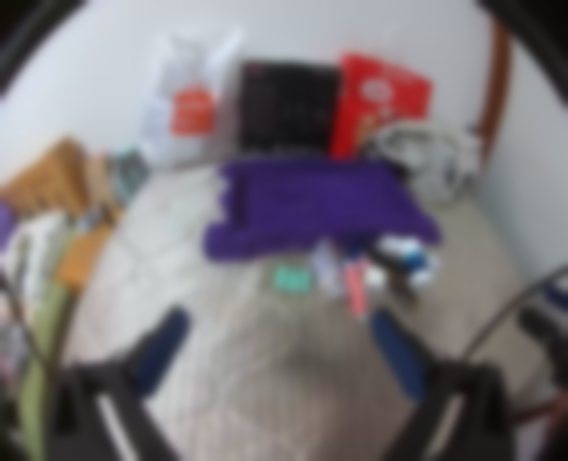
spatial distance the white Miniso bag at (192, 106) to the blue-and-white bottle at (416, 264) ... 47.3 centimeters
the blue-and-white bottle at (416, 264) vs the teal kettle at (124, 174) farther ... The teal kettle
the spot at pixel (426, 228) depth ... 30.6 centimeters
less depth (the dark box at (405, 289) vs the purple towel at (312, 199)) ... The dark box
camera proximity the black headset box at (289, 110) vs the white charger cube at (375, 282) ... The white charger cube
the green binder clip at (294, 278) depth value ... 26.2 centimeters
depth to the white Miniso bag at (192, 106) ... 33.6 centimeters
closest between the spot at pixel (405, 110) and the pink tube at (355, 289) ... The pink tube at (355, 289)
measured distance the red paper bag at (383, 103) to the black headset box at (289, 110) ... 21.5 centimeters
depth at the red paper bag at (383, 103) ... 36.7 centimeters
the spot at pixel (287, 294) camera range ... 26.0 centimeters
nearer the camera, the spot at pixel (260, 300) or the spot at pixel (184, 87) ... The spot at pixel (260, 300)
